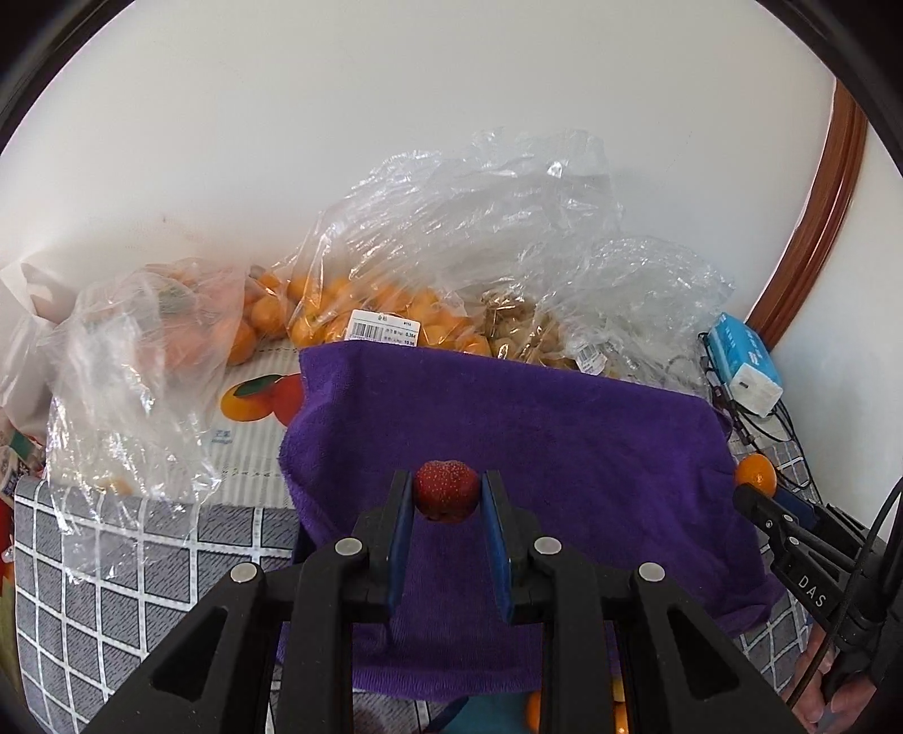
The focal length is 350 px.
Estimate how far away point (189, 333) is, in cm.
19.2
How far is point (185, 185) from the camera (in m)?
0.216
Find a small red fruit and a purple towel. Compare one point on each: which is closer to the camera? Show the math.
Small red fruit: pixel (446, 488), depth ≈ 11.5 cm
Purple towel: pixel (622, 470), depth ≈ 23.6 cm
Depths: 11.5 < 23.6
Closer to the camera: small red fruit
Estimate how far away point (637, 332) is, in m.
0.332
